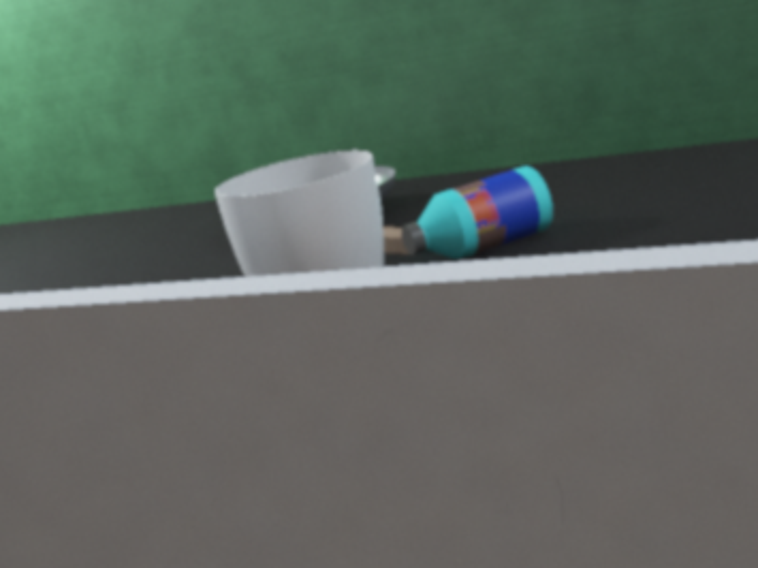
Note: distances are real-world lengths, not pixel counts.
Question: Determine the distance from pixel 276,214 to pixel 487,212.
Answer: Approximately 234 mm.

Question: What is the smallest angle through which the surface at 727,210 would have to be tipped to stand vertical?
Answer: Approximately 90°.

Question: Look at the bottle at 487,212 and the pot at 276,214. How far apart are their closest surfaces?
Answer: Approximately 33 mm.

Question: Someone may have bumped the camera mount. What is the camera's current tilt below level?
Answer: Approximately 17°.

